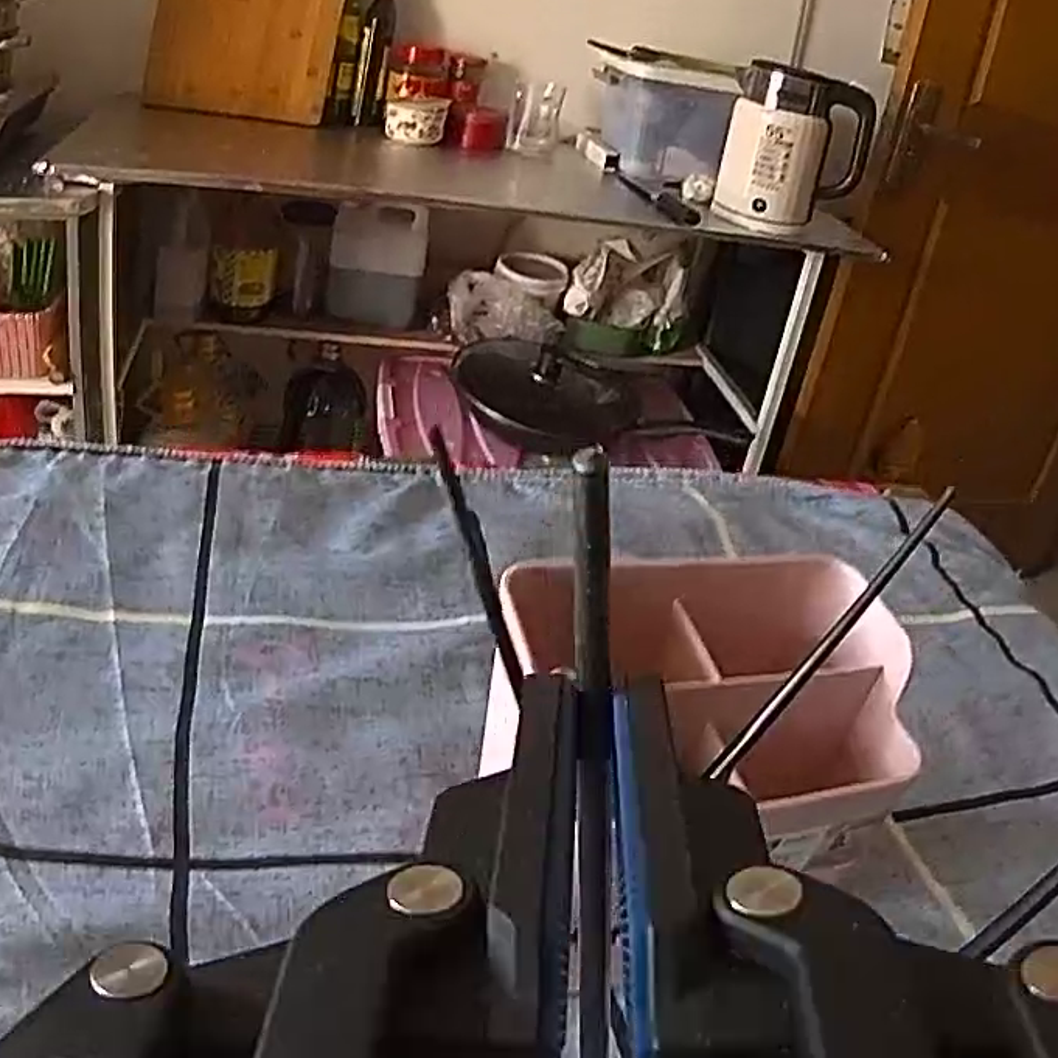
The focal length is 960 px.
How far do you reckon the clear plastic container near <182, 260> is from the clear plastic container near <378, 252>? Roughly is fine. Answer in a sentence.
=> The clear plastic container near <182, 260> and the clear plastic container near <378, 252> sit about 33 cm from each other.
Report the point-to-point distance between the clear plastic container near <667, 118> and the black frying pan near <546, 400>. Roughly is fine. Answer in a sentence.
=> The straight-line distance between the clear plastic container near <667, 118> and the black frying pan near <546, 400> is 49 cm.
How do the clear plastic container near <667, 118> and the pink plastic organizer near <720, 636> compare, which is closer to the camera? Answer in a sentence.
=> Comparing how far the clear plastic container near <667, 118> and the pink plastic organizer near <720, 636> are from the camera, the nearer is the pink plastic organizer.
